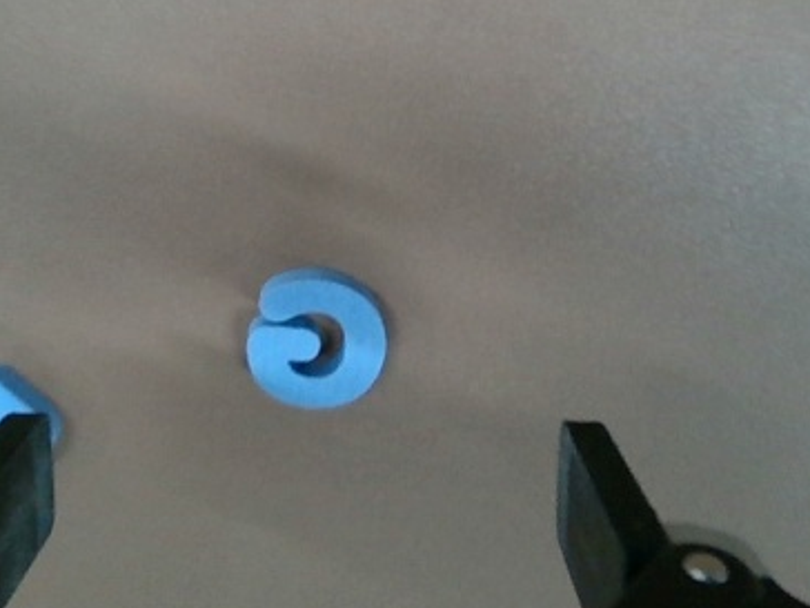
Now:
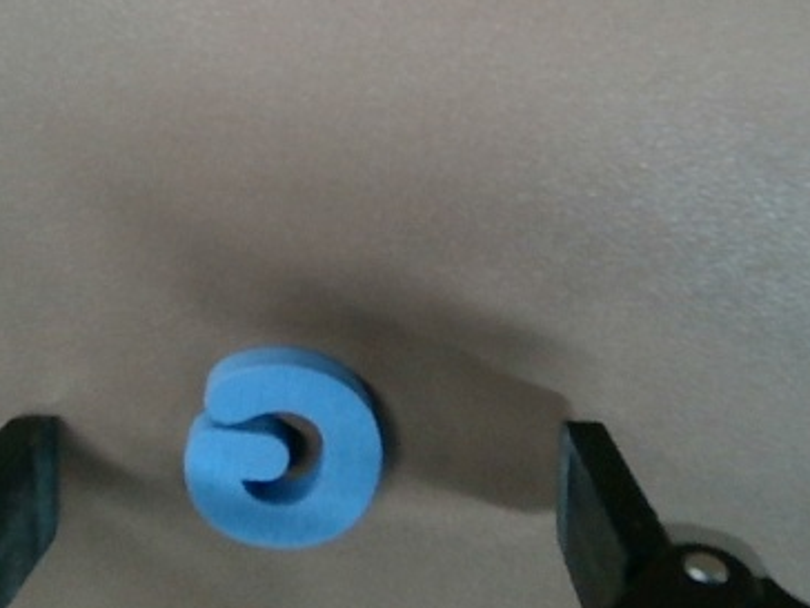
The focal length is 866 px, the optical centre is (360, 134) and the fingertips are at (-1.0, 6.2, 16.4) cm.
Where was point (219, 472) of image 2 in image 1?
[271, 355]
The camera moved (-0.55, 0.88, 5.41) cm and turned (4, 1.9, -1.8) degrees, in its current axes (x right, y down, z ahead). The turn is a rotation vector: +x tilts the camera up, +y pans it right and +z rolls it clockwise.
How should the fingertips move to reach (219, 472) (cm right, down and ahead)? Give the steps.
In image 1: (271, 355)
Lens distortion: small
Corrected for the turn = (271, 355) rotated by (-4, -1.9, 1.8) degrees = (232, 418)
Parallax in y = 418 − 472 = -54 px
Pixels from centre = 418 − 134 = 284 px
Depth = (focal length × move down − pixels from centre × move ahead) / parallax = (866 × 0.88 − 284 × 5.41) / (-54) = (762.08 − 1536.44) / (-54) = -774.36 / (-54) = 14.3 cm
Right of the camera = (x − centre x) × depth / focal length = (219 − 360) × 14.3 / 866 = -2.3 cm
Down from the camera = (y − centre y) × depth / focal length = (472 − 134) × 14.3 / 866 = 5.6 cm
From the fingertips = (right, down, depth) − fingertips = (-2.3, 5.6, 14.3) − (-1.0, 6.2, 16.4) = (-1.3, -0.6, -2.1) cm
Between the fingers? yes
